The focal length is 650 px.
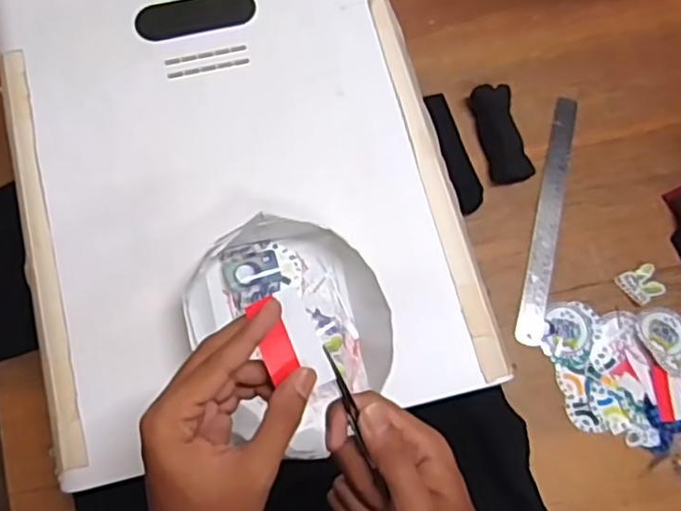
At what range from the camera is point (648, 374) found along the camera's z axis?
77.6cm

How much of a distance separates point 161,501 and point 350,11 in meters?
0.51

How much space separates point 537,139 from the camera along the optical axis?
833 mm

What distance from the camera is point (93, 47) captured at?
2.046 ft

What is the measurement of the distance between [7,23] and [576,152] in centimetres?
67.5

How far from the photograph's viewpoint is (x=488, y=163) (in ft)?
2.69

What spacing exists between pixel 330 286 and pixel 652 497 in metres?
0.44

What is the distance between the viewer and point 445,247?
2.015ft

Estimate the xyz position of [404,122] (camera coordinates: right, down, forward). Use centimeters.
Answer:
(5.9, -13.0, 63.9)

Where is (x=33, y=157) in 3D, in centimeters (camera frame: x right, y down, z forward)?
(-29.3, -9.4, 58.9)

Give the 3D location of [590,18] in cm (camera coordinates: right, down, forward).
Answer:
(32.7, -31.7, 89.7)

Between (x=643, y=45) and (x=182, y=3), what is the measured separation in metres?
0.61

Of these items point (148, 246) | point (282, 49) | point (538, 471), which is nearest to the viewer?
point (148, 246)

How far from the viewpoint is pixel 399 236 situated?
2.030 ft

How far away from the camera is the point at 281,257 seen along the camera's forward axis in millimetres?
585

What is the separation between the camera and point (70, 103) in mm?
606

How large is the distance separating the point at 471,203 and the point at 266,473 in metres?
0.53

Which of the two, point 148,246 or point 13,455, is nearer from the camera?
point 148,246

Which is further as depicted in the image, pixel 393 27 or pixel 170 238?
pixel 393 27

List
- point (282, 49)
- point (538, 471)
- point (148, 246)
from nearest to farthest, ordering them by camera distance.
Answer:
point (148, 246) < point (282, 49) < point (538, 471)

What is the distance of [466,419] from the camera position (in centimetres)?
66.2

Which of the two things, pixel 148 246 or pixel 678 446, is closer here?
pixel 148 246

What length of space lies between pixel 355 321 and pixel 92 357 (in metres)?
0.23
